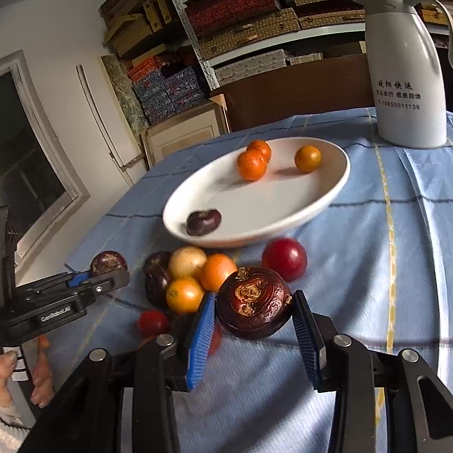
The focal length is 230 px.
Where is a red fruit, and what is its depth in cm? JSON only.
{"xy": [283, 255], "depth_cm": 18.5}
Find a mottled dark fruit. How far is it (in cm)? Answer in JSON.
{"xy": [254, 298], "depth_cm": 11.4}
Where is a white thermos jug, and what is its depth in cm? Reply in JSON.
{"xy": [407, 84], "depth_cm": 23.7}
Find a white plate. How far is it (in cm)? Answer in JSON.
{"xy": [256, 211], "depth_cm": 29.0}
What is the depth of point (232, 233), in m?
0.268
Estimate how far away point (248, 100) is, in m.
1.089
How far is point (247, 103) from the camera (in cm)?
110.0
